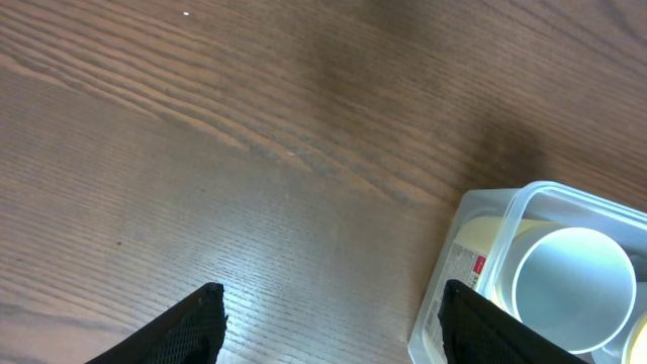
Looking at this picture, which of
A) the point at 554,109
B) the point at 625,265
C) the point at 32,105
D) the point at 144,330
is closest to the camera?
the point at 144,330

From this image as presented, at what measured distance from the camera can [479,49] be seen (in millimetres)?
300

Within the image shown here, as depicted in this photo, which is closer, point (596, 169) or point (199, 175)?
point (199, 175)

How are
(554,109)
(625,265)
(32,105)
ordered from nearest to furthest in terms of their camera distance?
(625,265) → (32,105) → (554,109)

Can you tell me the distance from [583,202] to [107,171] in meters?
0.360

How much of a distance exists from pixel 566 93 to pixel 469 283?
0.216m

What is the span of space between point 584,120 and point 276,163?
294 mm

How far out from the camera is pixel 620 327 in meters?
0.198

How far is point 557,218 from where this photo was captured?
250 millimetres

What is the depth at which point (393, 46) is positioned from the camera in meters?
0.295

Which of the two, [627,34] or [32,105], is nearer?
[32,105]

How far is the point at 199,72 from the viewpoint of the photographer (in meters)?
0.283

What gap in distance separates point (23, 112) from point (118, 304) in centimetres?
18.2

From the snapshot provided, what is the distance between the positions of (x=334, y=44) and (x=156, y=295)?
27.1cm

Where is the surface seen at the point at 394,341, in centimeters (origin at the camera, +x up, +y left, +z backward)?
(-14.7, -6.4, -30.3)

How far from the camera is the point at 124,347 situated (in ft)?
0.213

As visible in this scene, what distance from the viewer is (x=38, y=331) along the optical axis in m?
0.280

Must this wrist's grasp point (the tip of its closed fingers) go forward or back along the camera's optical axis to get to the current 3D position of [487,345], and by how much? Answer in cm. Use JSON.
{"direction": "back", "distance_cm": 2.4}

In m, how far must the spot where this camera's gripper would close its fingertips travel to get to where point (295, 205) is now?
0.200

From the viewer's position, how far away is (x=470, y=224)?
0.264 metres

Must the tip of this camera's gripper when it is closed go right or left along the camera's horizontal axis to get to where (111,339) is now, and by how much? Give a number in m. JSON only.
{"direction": "left", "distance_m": 0.040}

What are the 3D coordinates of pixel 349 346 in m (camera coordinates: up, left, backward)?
(-0.150, -0.021, -0.300)

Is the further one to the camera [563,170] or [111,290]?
[563,170]

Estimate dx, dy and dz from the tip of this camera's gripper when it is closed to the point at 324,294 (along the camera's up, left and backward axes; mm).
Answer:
(-67, 1, -202)

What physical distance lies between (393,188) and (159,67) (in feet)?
0.758

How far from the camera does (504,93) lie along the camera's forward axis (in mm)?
303

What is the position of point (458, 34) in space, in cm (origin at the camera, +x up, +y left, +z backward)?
(13.5, -12.1, -29.9)
